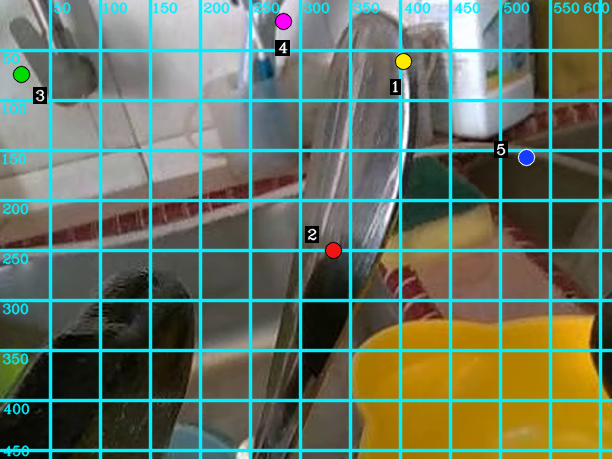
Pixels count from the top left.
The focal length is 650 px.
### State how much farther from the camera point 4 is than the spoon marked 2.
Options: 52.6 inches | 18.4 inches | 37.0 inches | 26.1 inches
18.4 inches

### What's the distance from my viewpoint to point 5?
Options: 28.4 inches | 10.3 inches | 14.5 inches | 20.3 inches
20.3 inches

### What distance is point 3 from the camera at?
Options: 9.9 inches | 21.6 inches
21.6 inches

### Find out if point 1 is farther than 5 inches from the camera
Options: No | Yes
No

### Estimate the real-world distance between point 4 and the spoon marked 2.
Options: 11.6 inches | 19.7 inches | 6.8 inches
19.7 inches

